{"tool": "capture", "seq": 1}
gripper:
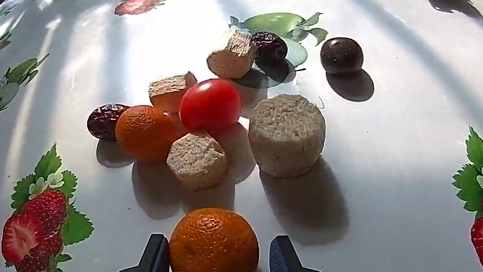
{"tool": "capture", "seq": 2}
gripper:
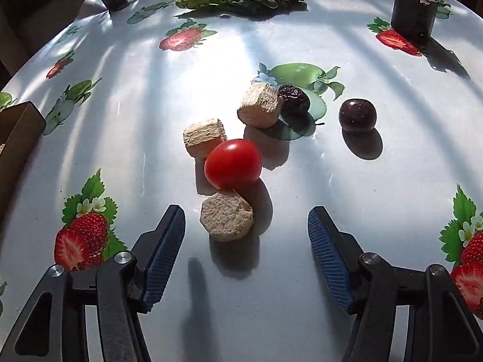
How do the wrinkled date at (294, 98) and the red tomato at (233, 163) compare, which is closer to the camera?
red tomato

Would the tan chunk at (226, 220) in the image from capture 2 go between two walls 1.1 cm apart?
no

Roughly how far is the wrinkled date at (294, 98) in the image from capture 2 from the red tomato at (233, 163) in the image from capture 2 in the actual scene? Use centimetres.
6.7

